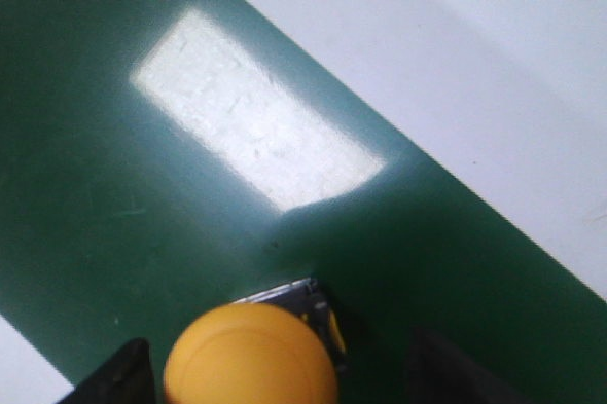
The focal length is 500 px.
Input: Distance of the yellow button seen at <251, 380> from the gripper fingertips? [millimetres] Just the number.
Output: 22
